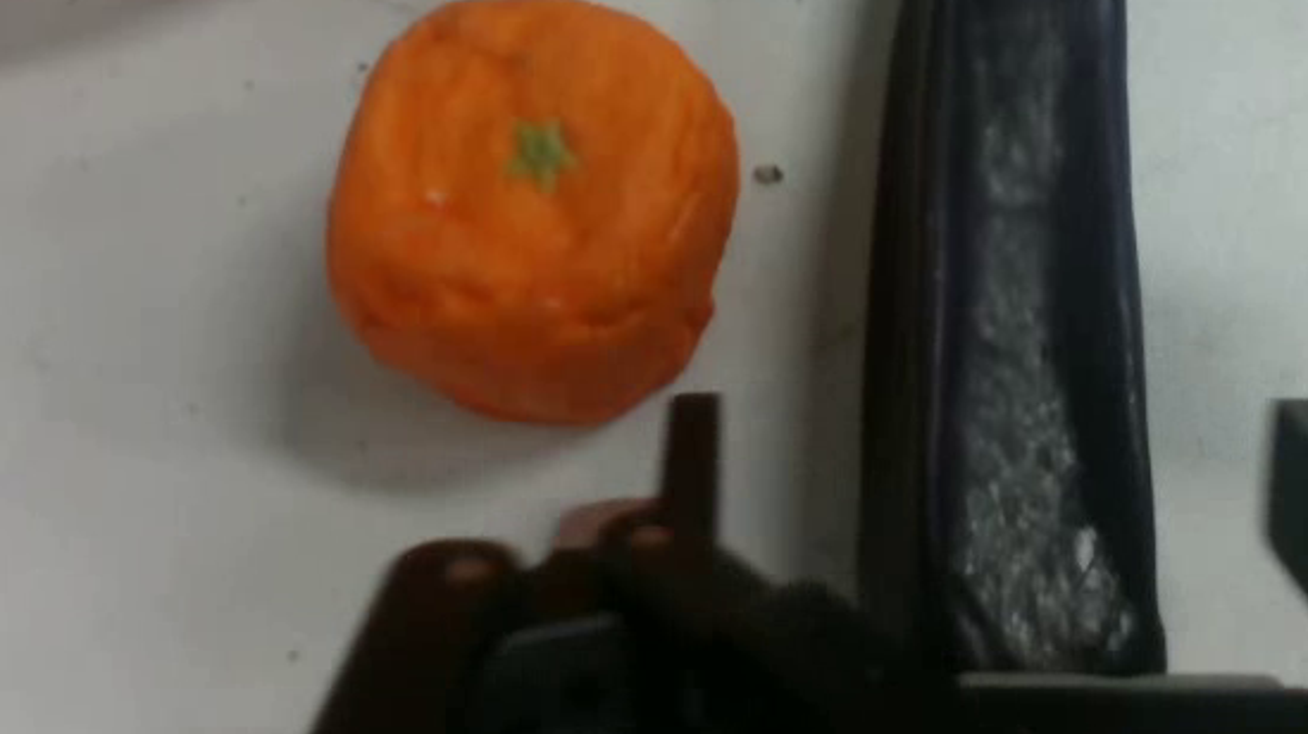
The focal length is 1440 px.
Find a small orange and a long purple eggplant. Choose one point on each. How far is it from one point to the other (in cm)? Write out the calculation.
Small orange: pixel (537, 194), depth ≈ 18.6 cm
Long purple eggplant: pixel (1006, 480), depth ≈ 19.8 cm
Offset in the image plane ≈ 7.4 cm
Depth offset = 19.8 − 18.6 = 1.2 cm
Distance = √(offset in the image plane² + depth offset²) = √(7.4² + 1.2²) = 7.5 cm
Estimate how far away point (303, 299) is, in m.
0.229
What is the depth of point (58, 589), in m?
0.216
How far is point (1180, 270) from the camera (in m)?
0.234
